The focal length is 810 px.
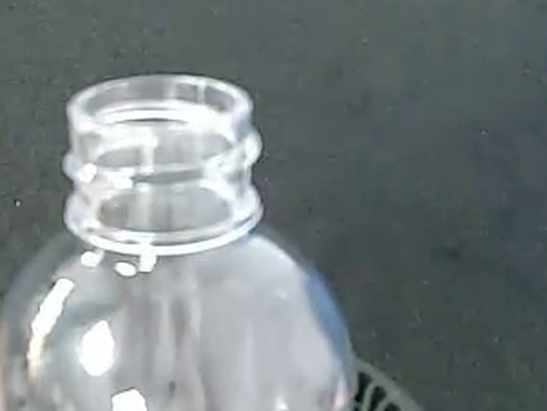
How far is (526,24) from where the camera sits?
12.39 inches

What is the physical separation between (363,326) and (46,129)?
12.8 cm

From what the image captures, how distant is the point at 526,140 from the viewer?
29.2 centimetres

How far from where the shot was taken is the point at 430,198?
281mm

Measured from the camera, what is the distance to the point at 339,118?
0.959 feet

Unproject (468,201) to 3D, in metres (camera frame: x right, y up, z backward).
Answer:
(0.066, 0.001, -0.282)

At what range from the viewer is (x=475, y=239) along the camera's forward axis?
10.87 inches

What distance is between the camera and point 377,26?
30.9 cm

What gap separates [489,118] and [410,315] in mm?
80

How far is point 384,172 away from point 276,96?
0.048 metres

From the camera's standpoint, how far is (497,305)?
0.268m

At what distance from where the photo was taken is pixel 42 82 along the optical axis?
0.951ft

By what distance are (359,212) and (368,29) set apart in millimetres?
74

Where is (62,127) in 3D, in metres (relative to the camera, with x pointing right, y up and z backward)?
(-0.073, 0.027, -0.283)
